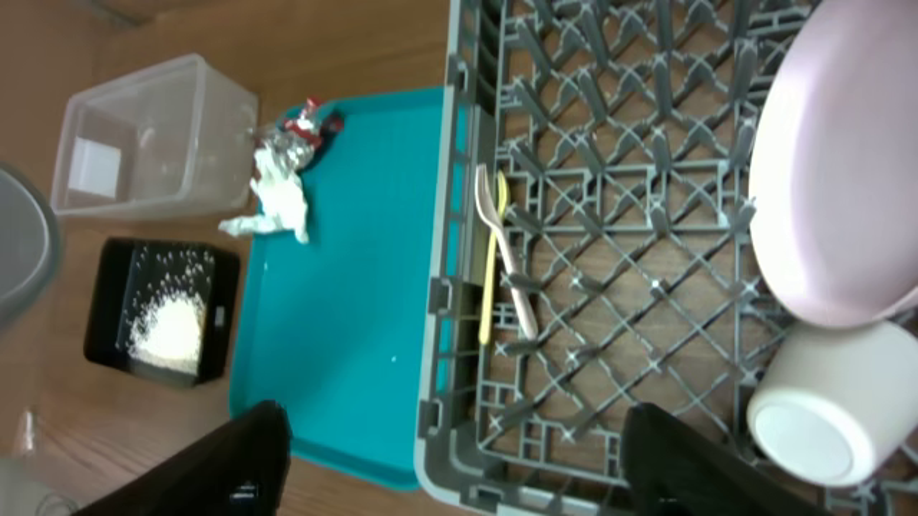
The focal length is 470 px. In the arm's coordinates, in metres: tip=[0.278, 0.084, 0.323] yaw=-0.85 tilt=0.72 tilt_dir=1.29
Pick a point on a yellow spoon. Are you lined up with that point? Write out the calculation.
Yellow spoon: at (502, 178)
Where the gripper would land if lowered vertically: (624, 353)
Error right in the picture ≈ -0.099 m
Error up in the picture ≈ 0.159 m
Picture right, in the arm's axes = (cos(yaw), sin(yaw)) = (cos(-0.85), sin(-0.85)) = (0.660, -0.751)
Picture up, in the arm's axes = (-sin(yaw), cos(yaw)) = (0.751, 0.660)
Move = error right × picture right + error up × picture up = -0.099 × (0.660, -0.751) + 0.159 × (0.751, 0.660) = (0.054, 0.179) m
Target = tip + move = (0.278, 0.084) + (0.054, 0.179) = (0.332, 0.263) m
Length of the move = √(0.054² + 0.179²) = 0.187 m
Lined up (within 0.02 m)? 0.187 ≥ 0.02, so no
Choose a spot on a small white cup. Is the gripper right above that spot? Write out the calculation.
Small white cup: at (834, 403)
Where the gripper would land if lowered vertically: (624, 353)
Error right in the picture ≈ 0.110 m
Error up in the picture ≈ -0.017 m
Picture right, in the arm's axes = (cos(yaw), sin(yaw)) = (cos(-0.85), sin(-0.85)) = (0.660, -0.751)
Picture up, in the arm's axes = (-sin(yaw), cos(yaw)) = (0.751, 0.660)
Move = error right × picture right + error up × picture up = 0.110 × (0.660, -0.751) + (-0.017) × (0.751, 0.660) = (0.060, -0.094) m
Target = tip + move = (0.278, 0.084) + (0.060, -0.094) = (0.338, -0.010) m
Length of the move = √(0.060² + (-0.094)²) = 0.112 m
Lined up (within 0.02 m)? 0.112 ≥ 0.02, so no
